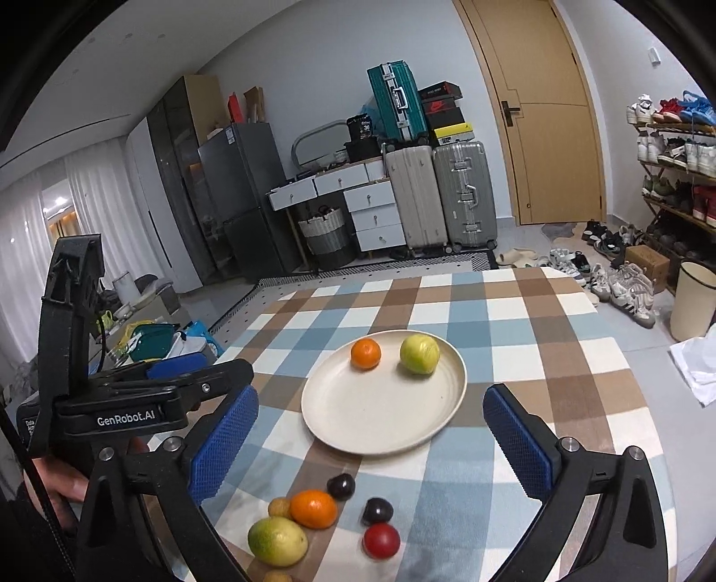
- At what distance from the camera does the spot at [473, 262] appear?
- ~1.6m.
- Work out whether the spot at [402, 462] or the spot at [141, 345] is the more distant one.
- The spot at [141, 345].
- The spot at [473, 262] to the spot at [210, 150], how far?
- ~2.3m.
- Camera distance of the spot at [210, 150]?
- ~1.8m.
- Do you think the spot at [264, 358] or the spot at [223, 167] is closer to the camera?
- The spot at [264, 358].
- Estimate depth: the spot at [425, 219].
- ~1.8m.
